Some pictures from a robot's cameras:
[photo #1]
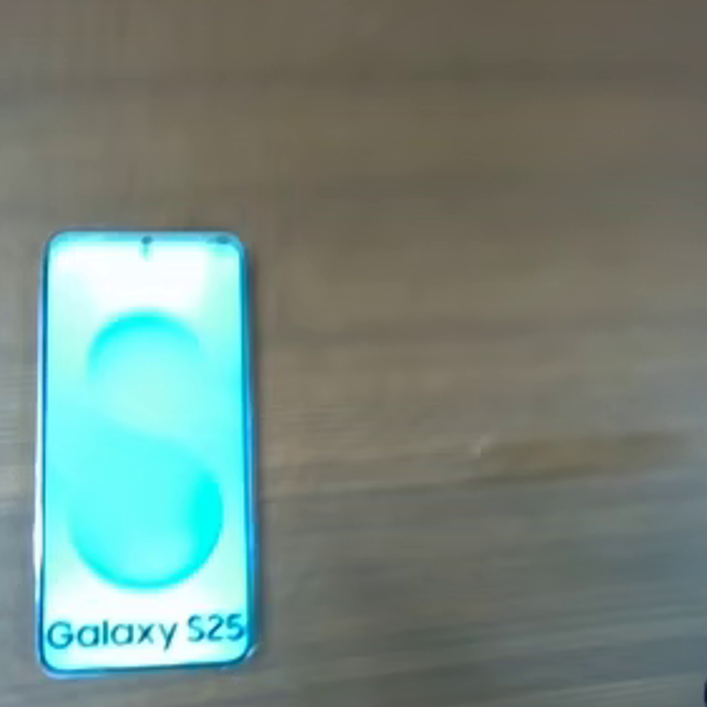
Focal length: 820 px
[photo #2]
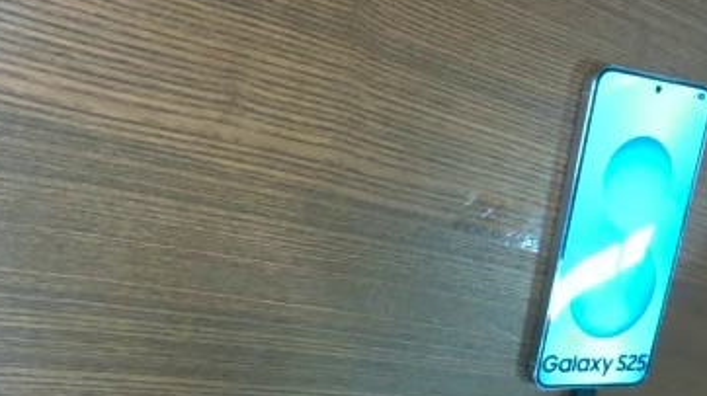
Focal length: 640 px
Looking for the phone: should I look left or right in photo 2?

right

